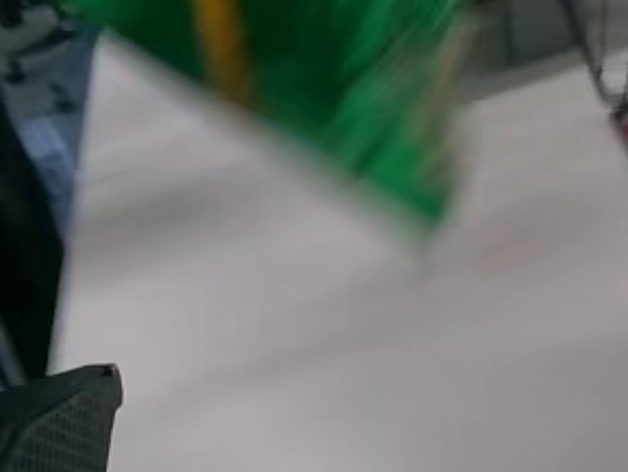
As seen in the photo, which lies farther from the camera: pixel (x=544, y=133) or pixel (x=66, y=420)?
pixel (x=544, y=133)
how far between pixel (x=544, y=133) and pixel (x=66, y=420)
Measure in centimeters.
33.1 centimeters
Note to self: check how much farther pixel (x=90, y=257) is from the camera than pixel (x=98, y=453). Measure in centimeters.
29.7 centimeters
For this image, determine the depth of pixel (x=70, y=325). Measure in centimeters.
34.9 centimeters
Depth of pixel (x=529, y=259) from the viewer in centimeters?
31.6 centimeters
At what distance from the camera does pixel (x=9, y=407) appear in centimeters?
8.0 centimeters
